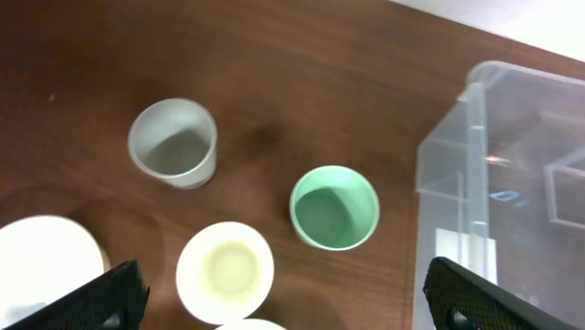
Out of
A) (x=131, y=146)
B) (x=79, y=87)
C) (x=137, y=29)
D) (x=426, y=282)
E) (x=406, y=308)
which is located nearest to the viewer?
(x=426, y=282)

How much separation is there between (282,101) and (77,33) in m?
0.29

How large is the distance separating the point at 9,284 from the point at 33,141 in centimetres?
15.6

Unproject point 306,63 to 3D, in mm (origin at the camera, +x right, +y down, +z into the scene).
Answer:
(20, -139, 429)

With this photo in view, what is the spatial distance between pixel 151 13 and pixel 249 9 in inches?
5.41

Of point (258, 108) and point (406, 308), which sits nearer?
point (406, 308)

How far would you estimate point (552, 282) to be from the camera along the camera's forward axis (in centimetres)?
35.6

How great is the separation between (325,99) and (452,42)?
227mm

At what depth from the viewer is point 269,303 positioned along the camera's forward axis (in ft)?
1.06

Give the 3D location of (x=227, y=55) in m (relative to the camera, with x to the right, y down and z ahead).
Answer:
(-0.089, -0.148, 0.421)

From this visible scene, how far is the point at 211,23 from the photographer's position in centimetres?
43.6

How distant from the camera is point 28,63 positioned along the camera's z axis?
1.272 feet

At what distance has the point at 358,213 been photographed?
315 millimetres

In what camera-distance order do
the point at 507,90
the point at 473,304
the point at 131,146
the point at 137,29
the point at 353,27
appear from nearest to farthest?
the point at 473,304 → the point at 131,146 → the point at 507,90 → the point at 137,29 → the point at 353,27

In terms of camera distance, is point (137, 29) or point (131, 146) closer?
point (131, 146)

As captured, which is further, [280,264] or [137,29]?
[137,29]

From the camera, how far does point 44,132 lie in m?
0.36

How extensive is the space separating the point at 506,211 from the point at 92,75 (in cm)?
54.3

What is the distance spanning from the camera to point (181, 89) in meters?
0.40

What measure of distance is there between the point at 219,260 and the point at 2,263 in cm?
20.3

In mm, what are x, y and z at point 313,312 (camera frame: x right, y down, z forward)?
(22, 153, 324)

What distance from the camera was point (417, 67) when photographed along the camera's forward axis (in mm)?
445

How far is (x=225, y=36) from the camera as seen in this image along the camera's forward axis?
431 millimetres
